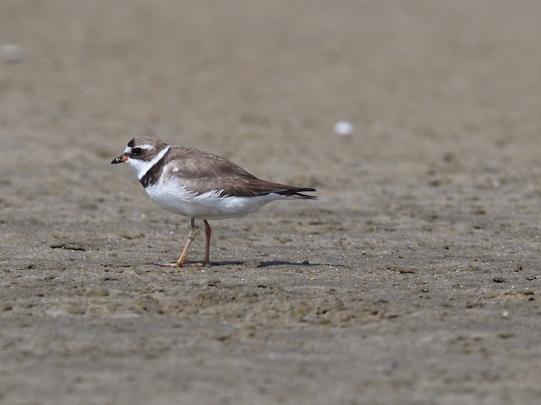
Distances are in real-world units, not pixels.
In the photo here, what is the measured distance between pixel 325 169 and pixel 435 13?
9260 millimetres

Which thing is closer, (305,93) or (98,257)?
(98,257)

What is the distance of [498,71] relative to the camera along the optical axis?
1522 centimetres

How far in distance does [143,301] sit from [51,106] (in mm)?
6927

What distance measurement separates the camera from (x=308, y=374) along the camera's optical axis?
5003 mm

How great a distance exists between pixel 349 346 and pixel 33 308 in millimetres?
1735

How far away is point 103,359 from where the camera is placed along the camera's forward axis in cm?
512

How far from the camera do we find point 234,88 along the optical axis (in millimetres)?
13799

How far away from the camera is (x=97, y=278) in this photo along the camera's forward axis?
644 cm

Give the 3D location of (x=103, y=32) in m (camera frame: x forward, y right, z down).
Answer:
(16.65, -2.57, -2.63)

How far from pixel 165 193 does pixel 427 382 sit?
243cm

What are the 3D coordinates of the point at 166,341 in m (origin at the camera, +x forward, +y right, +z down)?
(5.38, -0.52, 0.69)

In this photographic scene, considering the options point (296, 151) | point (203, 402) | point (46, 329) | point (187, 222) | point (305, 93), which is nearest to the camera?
point (203, 402)

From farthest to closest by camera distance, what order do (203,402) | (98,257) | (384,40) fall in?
1. (384,40)
2. (98,257)
3. (203,402)

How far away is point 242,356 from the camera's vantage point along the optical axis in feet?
17.1

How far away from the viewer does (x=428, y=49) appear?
16436mm

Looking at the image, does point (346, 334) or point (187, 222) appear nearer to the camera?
point (346, 334)

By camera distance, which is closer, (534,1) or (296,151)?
(296,151)

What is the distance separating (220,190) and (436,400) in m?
2.37

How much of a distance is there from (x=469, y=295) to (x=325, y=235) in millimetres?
1869

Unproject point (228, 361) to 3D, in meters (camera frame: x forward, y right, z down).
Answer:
(5.14, -0.20, 0.75)

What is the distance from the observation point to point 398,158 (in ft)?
34.7

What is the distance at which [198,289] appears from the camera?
20.2 ft
